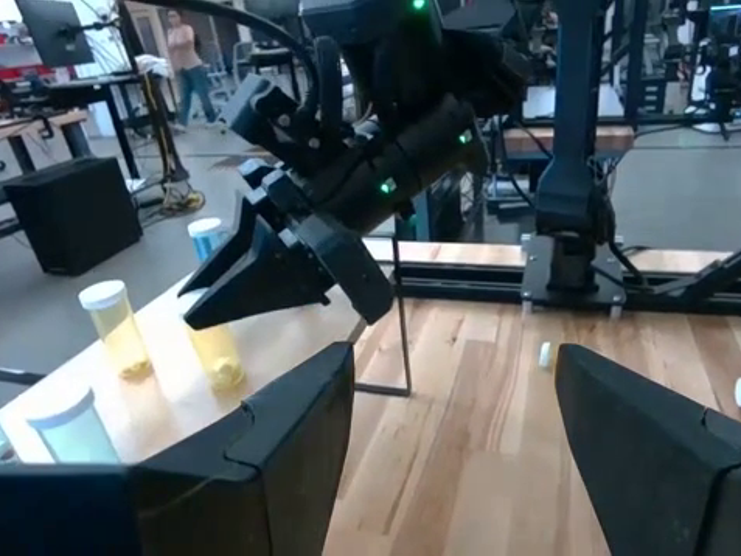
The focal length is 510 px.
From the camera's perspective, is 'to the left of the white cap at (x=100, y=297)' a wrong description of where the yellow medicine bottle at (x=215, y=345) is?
yes

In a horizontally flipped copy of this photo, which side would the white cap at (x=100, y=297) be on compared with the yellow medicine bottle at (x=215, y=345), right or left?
right

